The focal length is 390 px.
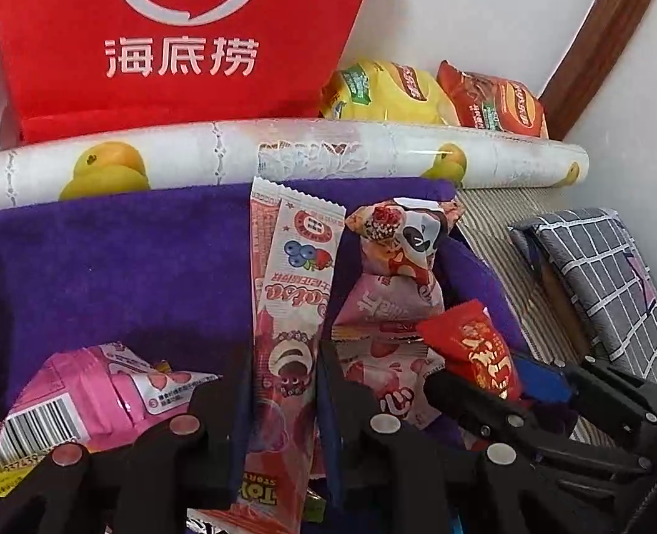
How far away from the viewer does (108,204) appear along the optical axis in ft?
0.604

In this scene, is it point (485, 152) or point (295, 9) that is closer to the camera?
point (295, 9)

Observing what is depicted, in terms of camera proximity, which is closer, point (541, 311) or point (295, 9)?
point (295, 9)

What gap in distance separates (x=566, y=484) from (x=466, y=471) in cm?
6.4

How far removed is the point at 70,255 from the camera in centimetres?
18.3

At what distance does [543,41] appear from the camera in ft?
1.407

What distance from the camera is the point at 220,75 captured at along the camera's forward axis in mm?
216

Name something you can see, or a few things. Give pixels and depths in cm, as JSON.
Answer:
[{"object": "purple bin", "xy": [113, 257], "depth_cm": 19.6}, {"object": "pink pouch", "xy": [81, 394], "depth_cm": 9.9}, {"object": "long pink stick packet", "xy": [291, 320], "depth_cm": 11.7}]

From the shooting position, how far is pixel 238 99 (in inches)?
9.34

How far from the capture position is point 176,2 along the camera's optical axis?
0.162 metres

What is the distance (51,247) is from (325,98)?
0.786 feet

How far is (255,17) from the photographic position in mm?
189

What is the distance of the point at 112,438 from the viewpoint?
98 mm

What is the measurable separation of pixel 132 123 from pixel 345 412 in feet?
0.750

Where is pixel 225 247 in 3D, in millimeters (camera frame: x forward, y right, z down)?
(226, -62, -12)

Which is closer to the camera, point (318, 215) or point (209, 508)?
point (209, 508)

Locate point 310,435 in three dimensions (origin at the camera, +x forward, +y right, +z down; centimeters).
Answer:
(10.8, -0.4, 5.1)

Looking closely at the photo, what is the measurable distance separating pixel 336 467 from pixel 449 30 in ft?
1.520
